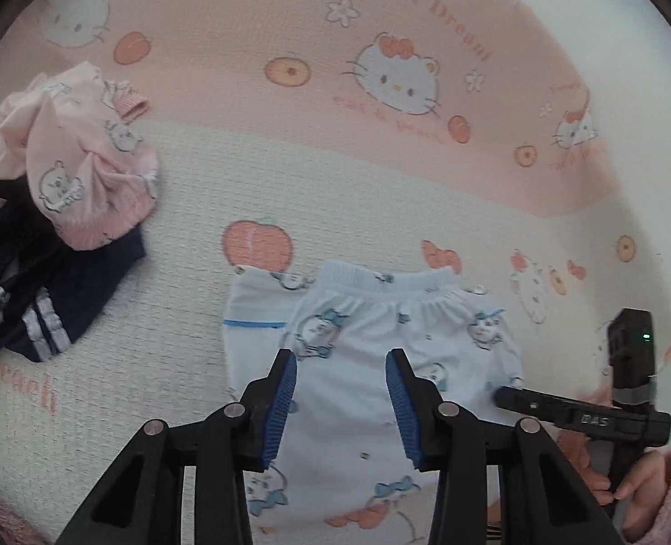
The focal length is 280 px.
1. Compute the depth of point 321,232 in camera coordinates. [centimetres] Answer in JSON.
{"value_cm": 21.1}
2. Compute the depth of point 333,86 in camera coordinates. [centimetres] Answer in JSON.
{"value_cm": 32.4}
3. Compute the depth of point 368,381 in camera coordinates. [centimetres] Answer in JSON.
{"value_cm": 16.2}
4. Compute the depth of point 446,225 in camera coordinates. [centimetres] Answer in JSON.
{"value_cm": 27.7}
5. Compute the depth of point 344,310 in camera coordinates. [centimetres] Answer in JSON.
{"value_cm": 17.5}
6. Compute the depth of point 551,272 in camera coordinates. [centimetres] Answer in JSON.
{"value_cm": 34.1}
